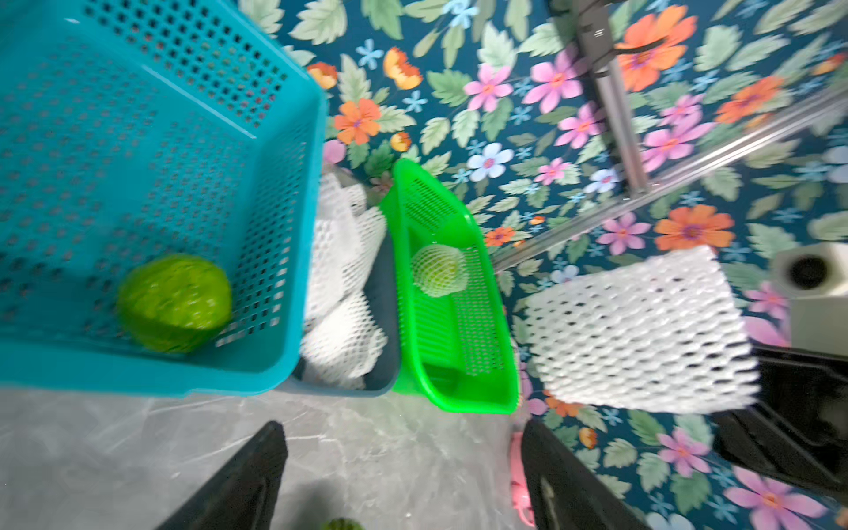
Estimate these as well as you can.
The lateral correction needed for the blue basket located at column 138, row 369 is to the left.
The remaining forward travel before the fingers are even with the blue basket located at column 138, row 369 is 50 mm.
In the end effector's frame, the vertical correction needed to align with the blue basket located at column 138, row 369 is 22 mm down.
